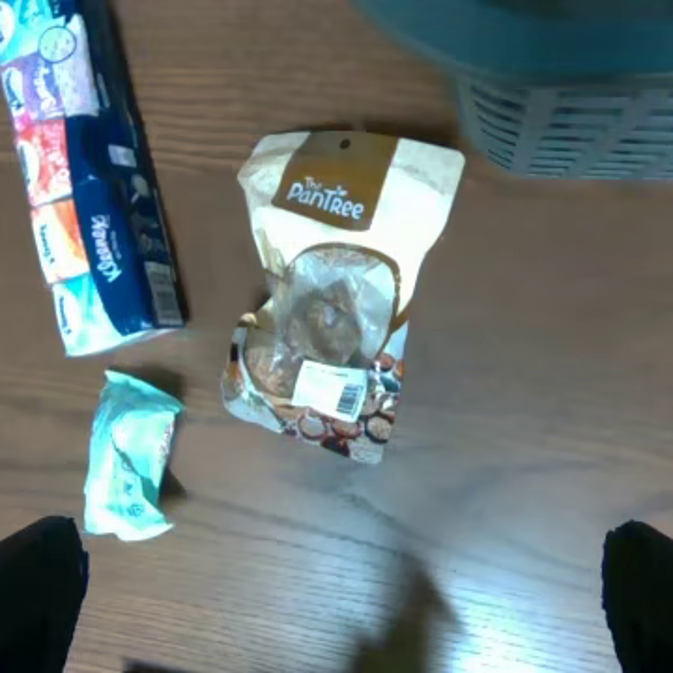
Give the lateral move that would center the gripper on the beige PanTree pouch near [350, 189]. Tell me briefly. 0.6 cm right, roughly.
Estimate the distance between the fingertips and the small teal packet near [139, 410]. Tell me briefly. The gap is 35.7 cm.
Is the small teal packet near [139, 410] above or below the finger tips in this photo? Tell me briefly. The small teal packet near [139, 410] appears above the finger tips in the photo.
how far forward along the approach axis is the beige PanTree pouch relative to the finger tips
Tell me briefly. About 32.1 cm along the axis.
